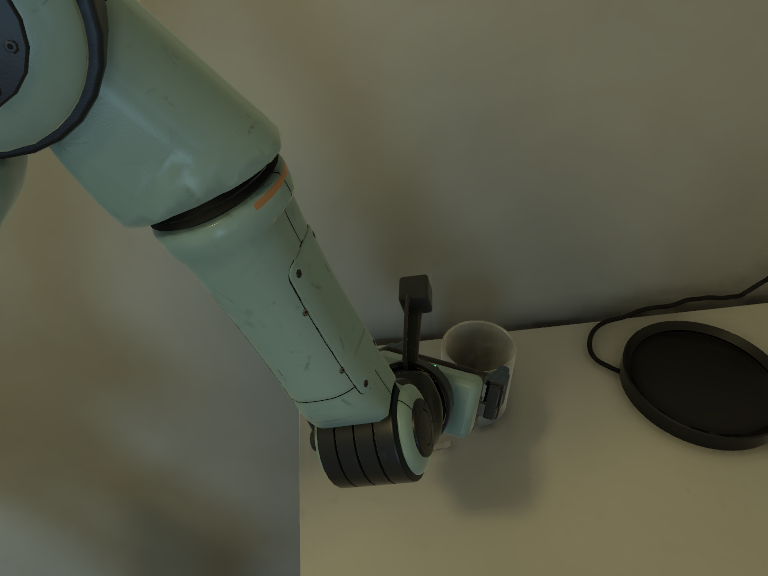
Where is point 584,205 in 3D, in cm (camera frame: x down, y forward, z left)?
(-9.6, 67.0, -23.3)

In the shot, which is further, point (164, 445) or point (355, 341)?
point (164, 445)

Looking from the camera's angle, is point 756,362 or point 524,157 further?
point 756,362

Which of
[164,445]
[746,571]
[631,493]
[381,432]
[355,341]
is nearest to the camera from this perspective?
[355,341]

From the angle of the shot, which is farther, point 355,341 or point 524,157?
point 524,157

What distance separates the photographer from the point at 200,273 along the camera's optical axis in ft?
0.87

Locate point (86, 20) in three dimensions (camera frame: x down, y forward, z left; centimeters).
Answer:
(-9.0, 19.3, 10.0)

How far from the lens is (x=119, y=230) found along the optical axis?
0.62 metres

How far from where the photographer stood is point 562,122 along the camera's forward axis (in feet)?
1.97

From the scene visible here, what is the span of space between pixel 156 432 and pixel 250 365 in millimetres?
197

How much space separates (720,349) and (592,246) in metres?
0.20

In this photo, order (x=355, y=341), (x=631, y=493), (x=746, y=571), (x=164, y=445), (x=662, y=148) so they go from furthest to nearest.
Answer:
(x=164, y=445) > (x=662, y=148) > (x=631, y=493) > (x=746, y=571) > (x=355, y=341)

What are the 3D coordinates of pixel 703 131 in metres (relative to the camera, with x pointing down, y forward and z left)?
(-0.170, 0.626, -0.347)

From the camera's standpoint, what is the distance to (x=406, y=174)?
0.62 m

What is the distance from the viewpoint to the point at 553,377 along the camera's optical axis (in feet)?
2.31

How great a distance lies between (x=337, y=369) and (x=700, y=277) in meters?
0.64

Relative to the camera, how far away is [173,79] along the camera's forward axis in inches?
8.61

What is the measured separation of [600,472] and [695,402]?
0.481 feet

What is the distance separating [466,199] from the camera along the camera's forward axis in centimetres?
64.6

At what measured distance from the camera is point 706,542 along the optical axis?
0.54 meters

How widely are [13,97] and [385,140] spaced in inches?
16.69

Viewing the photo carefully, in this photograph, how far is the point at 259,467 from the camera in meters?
0.93

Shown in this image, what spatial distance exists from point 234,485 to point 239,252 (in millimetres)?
797
